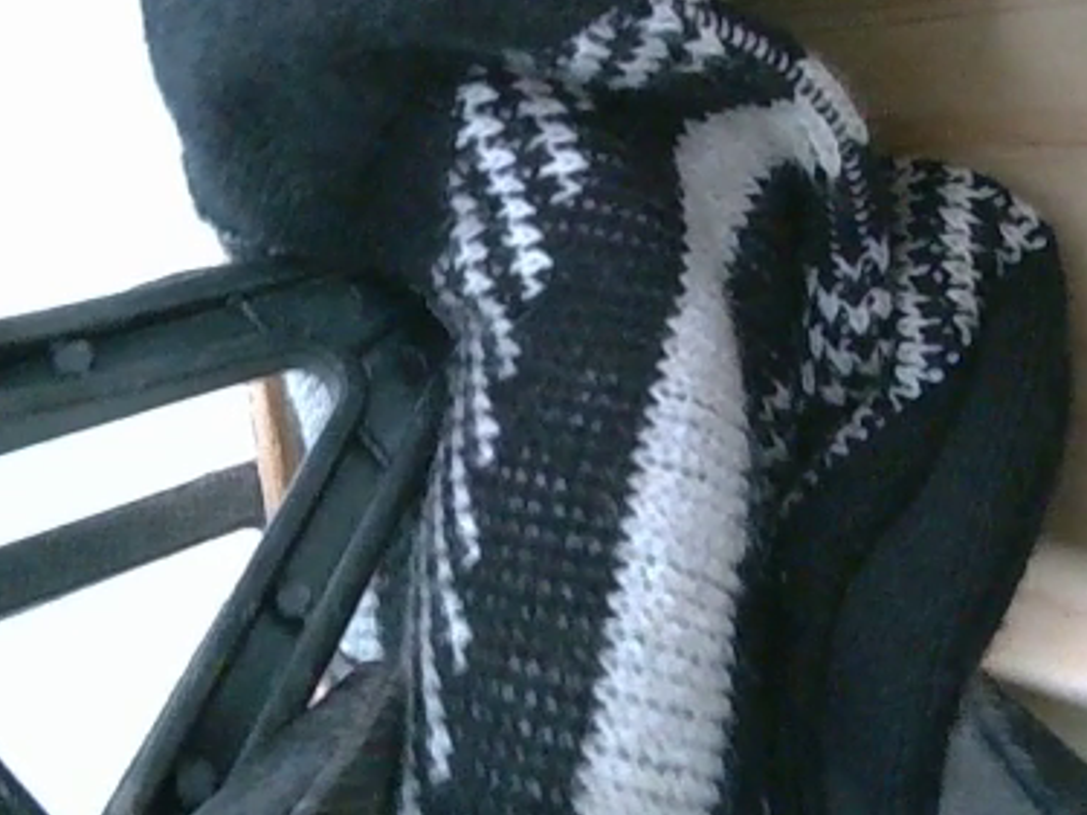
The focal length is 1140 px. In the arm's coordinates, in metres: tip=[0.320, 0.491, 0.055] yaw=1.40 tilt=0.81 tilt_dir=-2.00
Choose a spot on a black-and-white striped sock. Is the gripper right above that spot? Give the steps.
Black-and-white striped sock: at (659, 480)
Going straight down, the gripper lands at: (664, 720)
Error right in the picture ≈ 0.004 m
Error up in the picture ≈ 0.025 m
Picture right, in the arm's axes = (cos(yaw), sin(yaw)) = (cos(1.40), sin(1.40)) = (0.170, 0.985)
Picture up, in the arm's axes = (-sin(yaw), cos(yaw)) = (-0.985, 0.170)
Move = error right × picture right + error up × picture up = 0.004 × (0.170, 0.985) + 0.025 × (-0.985, 0.170) = (-0.024, 0.008) m
Target = tip + move = (0.320, 0.491) + (-0.024, 0.008) = (0.296, 0.499) m
Distance to move = √((-0.024)² + 0.008²) = 0.025 m
Lined up (within 0.02 m)? 0.025 ≥ 0.02, so no
